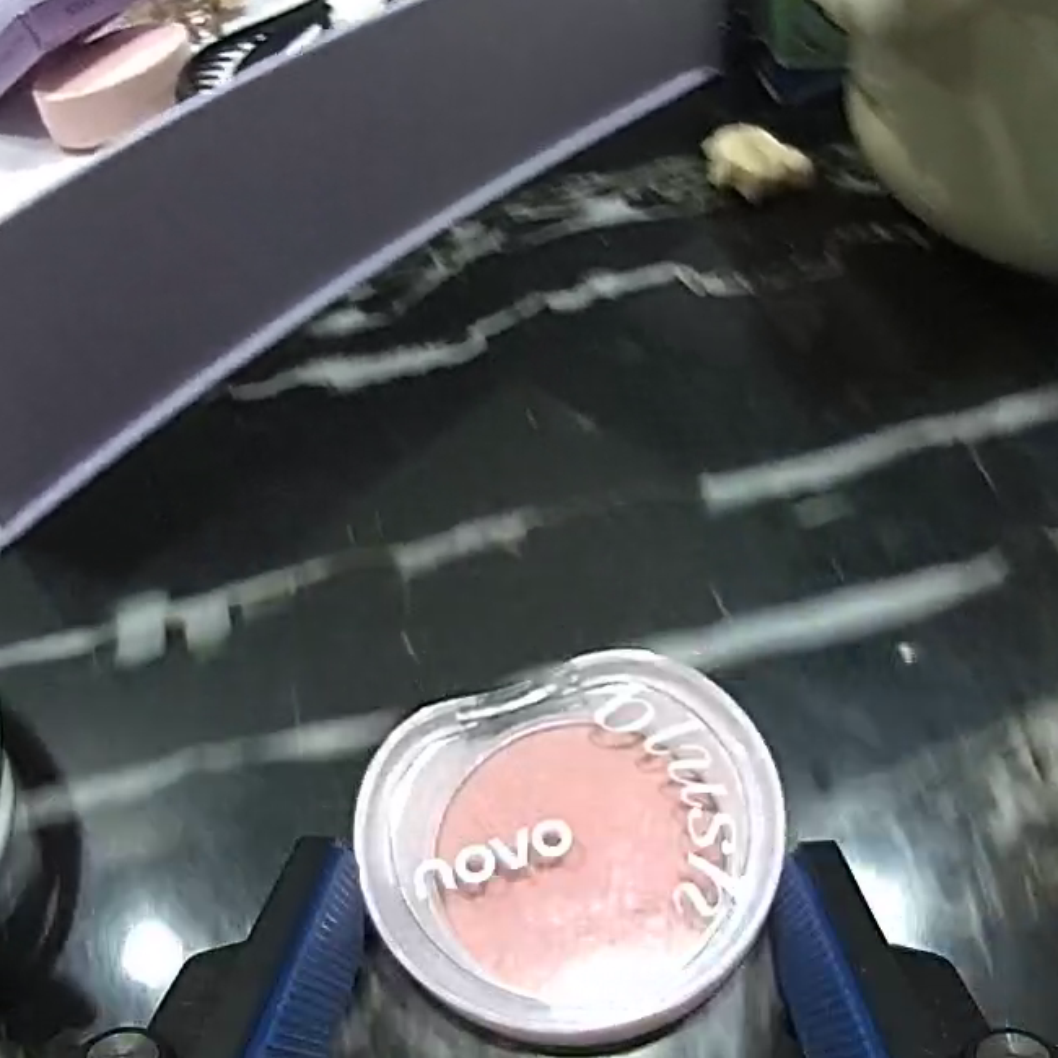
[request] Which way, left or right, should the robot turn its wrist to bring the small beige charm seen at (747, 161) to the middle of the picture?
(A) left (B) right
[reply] B
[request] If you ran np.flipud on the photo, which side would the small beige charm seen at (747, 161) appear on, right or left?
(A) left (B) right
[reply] B
